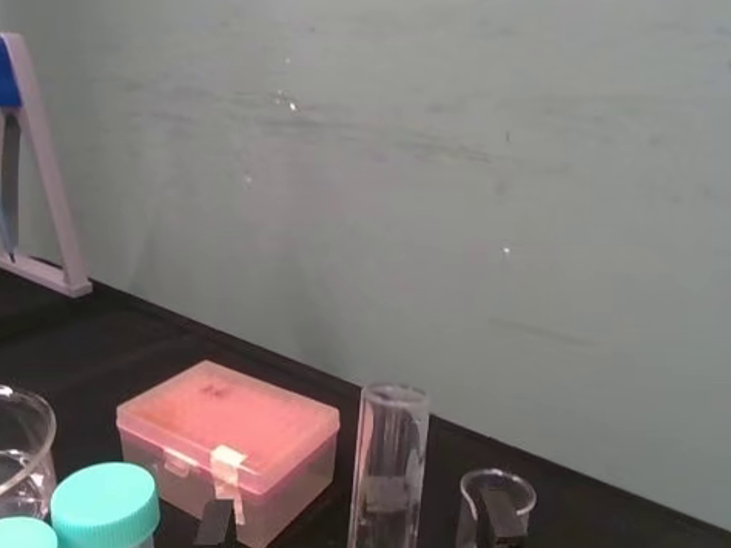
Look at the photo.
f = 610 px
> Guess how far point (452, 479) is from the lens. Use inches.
16.1 in
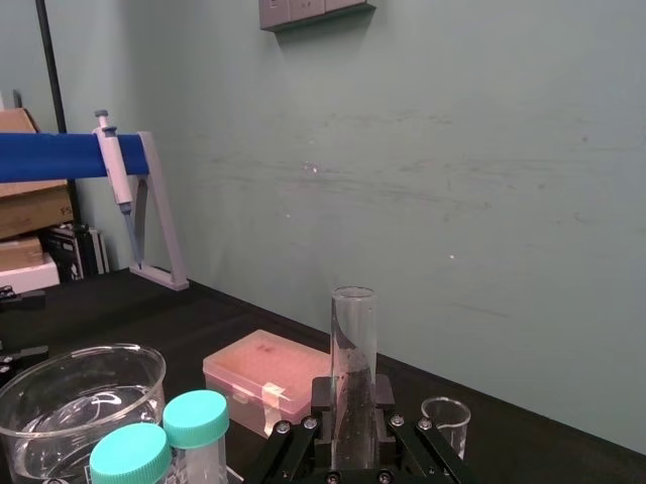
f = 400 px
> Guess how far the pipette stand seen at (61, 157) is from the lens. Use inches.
22.8 in
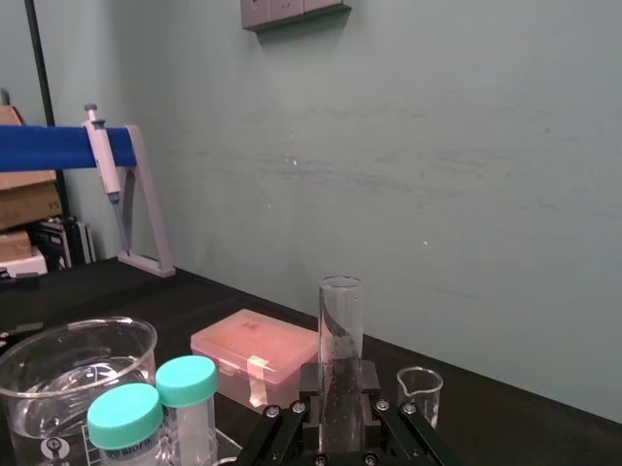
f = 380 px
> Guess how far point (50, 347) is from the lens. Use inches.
10.7 in
